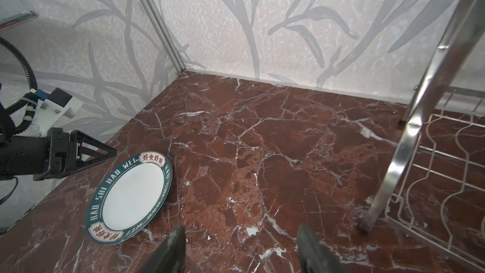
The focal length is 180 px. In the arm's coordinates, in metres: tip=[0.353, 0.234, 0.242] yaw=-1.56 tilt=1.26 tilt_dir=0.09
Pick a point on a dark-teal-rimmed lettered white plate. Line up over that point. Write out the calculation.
Dark-teal-rimmed lettered white plate: pixel (129, 197)
Spot straight below the gripper: below the picture
Gap right in the picture ≈ -0.314 m
Gap up in the picture ≈ 0.162 m
Picture right, in the arm's axes = (cos(yaw), sin(yaw)) = (cos(-1.56), sin(-1.56)) = (0.011, -1.000)
Picture up, in the arm's axes = (-sin(yaw), cos(yaw)) = (1.000, 0.011)
Move = gap right × picture right + gap up × picture up = -0.314 × (0.011, -1.000) + 0.162 × (1.000, 0.011) = (0.159, 0.316) m
New position = tip + move = (0.353, 0.234) + (0.159, 0.316) = (0.512, 0.550) m
Distance to move = √(0.159² + 0.316²) = 0.354 m
Lined up before moving (within 0.02 m)? 0.354 ≥ 0.02, so no
